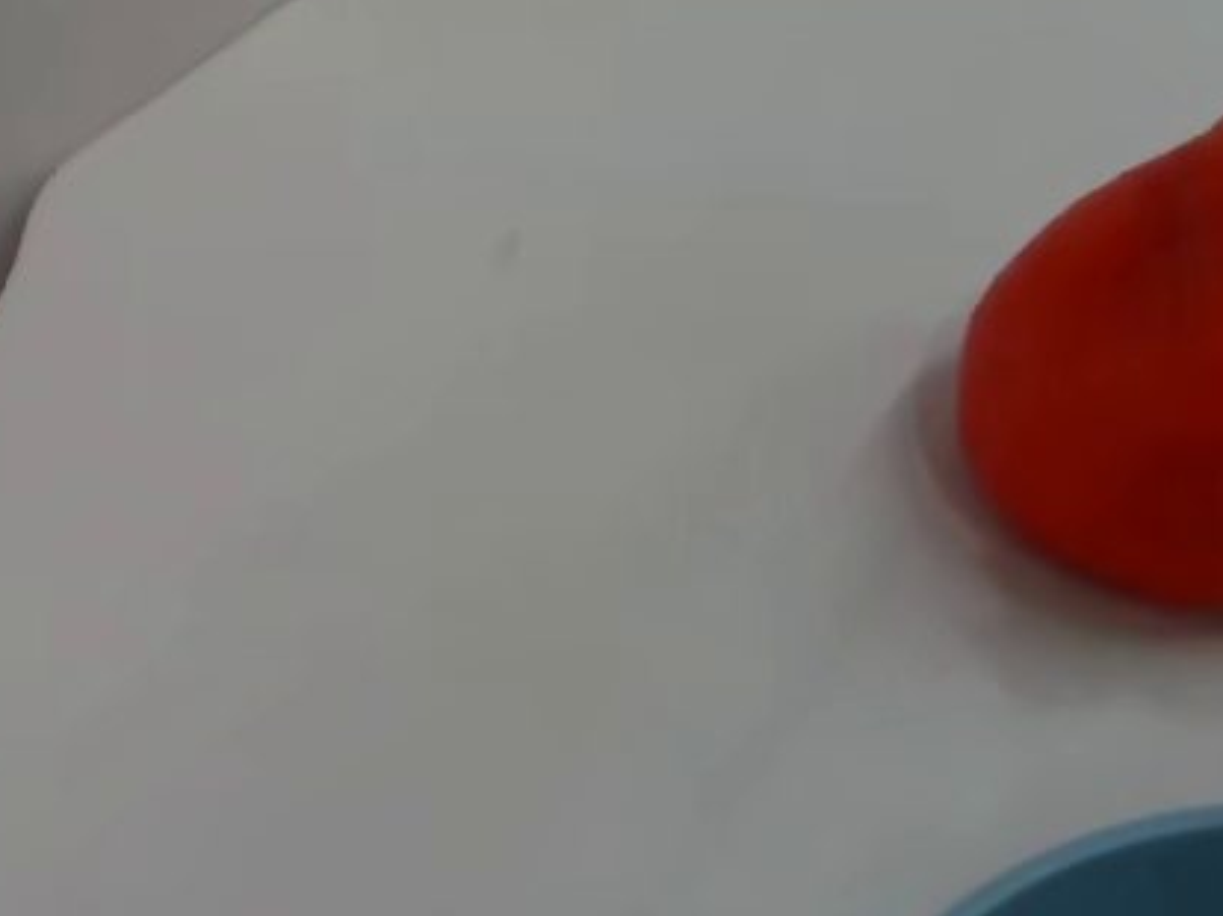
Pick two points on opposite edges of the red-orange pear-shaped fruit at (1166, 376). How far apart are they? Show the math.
Real size: about 7.9 cm
Edge pixels: (1166, 155), (1166, 604)
Apparent size = 604 - 155 = 449 px
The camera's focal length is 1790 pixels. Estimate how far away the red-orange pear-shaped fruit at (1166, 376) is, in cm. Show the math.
Distance from the camera = focal length * real size / apparent size = 1790 * 7.9 / 449 = 31.5 cm
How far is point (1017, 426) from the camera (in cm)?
33.0
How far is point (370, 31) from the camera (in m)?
0.450
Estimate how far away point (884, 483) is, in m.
0.350
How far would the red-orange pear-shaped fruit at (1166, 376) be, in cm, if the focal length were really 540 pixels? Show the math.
Distance from the camera = focal length * real size / apparent size = 540 * 7.9 / 449 = 9.5 cm
